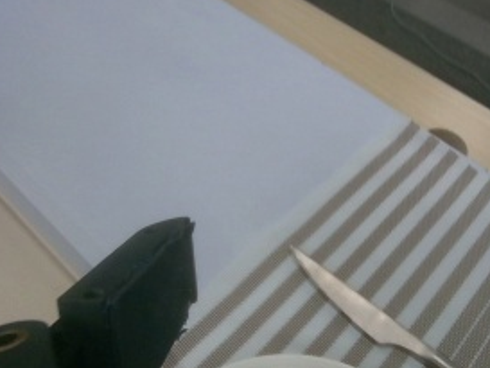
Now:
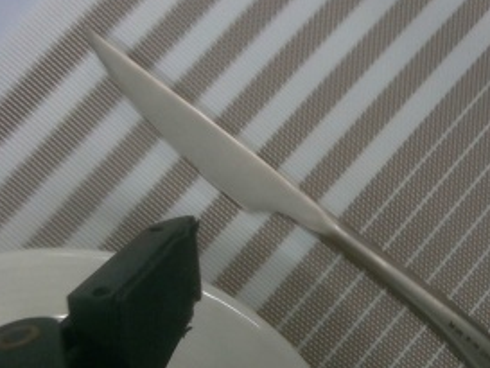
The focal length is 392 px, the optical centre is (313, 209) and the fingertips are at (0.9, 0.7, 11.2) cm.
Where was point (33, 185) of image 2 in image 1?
[254, 328]
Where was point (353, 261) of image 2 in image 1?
out of view
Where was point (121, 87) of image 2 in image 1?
[305, 273]
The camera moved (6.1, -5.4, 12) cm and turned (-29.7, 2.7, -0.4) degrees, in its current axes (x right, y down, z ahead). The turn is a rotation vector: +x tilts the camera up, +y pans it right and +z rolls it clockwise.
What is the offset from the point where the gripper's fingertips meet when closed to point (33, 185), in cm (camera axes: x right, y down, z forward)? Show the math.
In image 1: (254, 328)
Lens distortion: small
Without the rotation = (254, 328) rotated by (29.7, -2.7, 0.4) degrees = (236, 119)
Disparity in x = 236 − 33 = 203 px
Pixels from centre = 236 − 313 = -77 px
Depth = (focal length × move right − pixels from centre × move ahead) / disparity = (392 × 6.1 − (-77) × 12) / 203 = (2391.2 − (-924)) / 203 = 3315.2 / 203 = 16.3 cm
Right of the camera ≈ -11.8 cm
Down from the camera ≈ -1.0 cm
Offset = (right, down, depth) − fingertips = (-11.8, -1.0, 16.3) − (0.9, 0.7, 11.2) = (-12.7, -1.7, 5.1) cm
If I closed now, would that point be between the fingertips? no
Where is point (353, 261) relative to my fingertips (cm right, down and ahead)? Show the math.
In image 1: out of view, so can't triangulate
Depth ≈ 17.2 cm
Right of the camera = (x − centre x) × depth / focal length = (353 − 313) × 17.2 / 392 = 1.8 cm
Down from the camera = (y − centre y) × depth / focal length = (261 − 209) × 17.2 / 392 = 2.3 cm
Offset = (right, down, depth) − fingertips = (1.8, 2.3, 17.2) − (0.9, 0.7, 11.2) = (0.9, 1.6, 6.0) cm
If I closed now, would that point be between the fingertips? no
